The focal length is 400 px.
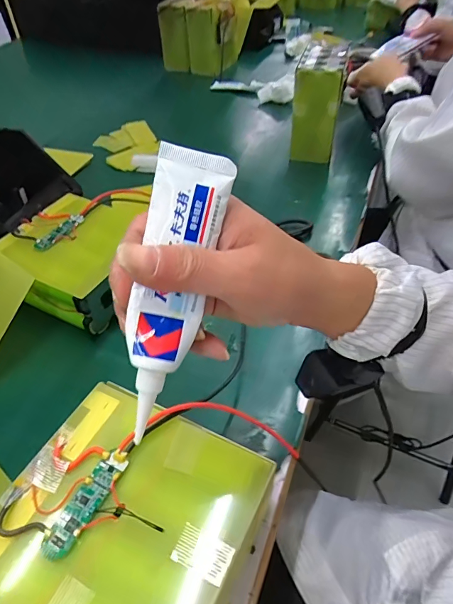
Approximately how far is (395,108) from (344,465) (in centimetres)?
82.3

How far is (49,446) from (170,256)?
178 millimetres

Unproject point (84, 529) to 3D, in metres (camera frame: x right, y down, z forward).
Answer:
(-0.083, 0.132, 0.235)

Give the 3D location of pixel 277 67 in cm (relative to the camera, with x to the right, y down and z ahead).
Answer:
(13.4, -61.8, 106.7)

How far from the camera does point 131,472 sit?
258 mm

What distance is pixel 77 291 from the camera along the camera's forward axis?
38.6 centimetres

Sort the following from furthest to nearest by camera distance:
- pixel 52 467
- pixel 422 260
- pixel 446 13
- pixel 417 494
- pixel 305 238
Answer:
pixel 446 13, pixel 417 494, pixel 422 260, pixel 305 238, pixel 52 467

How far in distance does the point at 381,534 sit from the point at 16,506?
0.326 metres

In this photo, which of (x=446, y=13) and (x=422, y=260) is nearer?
(x=422, y=260)

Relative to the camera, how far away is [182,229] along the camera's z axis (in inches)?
7.72

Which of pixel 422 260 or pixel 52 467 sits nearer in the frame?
pixel 52 467

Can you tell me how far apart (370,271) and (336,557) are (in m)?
0.292

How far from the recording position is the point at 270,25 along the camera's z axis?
111.8cm

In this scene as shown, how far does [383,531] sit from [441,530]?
0.173 ft

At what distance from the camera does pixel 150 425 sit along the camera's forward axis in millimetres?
278

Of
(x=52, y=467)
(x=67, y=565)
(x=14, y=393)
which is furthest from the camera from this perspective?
(x=14, y=393)

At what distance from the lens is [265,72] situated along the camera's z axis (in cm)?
107.6

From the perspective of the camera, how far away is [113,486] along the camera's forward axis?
0.252m

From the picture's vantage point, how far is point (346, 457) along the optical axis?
102.7 cm

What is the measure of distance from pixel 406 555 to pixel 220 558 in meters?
0.238

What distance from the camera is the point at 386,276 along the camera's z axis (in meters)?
0.254

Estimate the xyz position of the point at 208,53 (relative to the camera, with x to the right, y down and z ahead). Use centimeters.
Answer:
(-4.2, -58.0, 94.4)

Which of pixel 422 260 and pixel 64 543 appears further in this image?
pixel 422 260
